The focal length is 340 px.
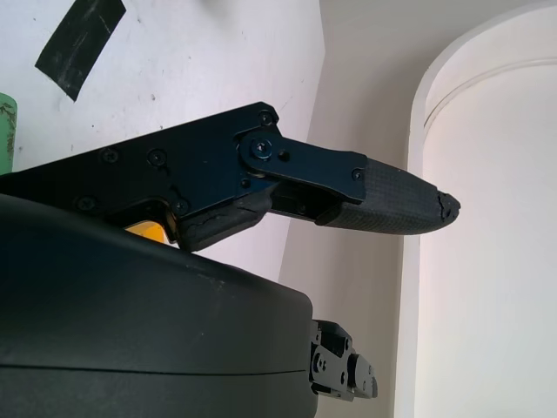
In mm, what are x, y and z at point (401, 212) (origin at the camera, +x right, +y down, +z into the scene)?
(32, 1, 95)

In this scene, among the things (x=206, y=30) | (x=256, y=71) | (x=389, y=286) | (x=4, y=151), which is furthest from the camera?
(x=389, y=286)

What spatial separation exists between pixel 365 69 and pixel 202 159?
35.37 inches

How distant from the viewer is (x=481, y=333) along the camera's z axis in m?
0.566

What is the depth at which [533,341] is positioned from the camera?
1.772 feet

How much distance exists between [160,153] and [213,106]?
1.036ft

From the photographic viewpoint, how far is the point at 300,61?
2.343 feet

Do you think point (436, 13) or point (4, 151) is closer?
point (4, 151)

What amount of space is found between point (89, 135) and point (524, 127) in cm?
78.8

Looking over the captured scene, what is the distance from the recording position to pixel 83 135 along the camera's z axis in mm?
217

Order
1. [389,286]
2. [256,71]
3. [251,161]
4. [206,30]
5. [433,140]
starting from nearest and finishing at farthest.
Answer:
[251,161], [206,30], [256,71], [389,286], [433,140]

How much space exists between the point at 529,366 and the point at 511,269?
15.4 cm

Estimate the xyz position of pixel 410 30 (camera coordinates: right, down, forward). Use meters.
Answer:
(0.324, -0.469, 0.883)

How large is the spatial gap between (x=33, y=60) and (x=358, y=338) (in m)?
0.566

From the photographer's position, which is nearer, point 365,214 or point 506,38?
point 365,214

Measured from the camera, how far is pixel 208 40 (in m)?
0.358

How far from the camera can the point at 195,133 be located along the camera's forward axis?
83mm

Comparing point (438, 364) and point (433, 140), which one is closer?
point (438, 364)

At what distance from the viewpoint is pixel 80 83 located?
8.29 inches

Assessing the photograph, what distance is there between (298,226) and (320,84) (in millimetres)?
418

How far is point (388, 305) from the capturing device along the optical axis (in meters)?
0.585

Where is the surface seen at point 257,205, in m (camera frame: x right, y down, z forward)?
(-0.007, -0.001, 0.088)

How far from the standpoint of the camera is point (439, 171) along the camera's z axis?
0.732m
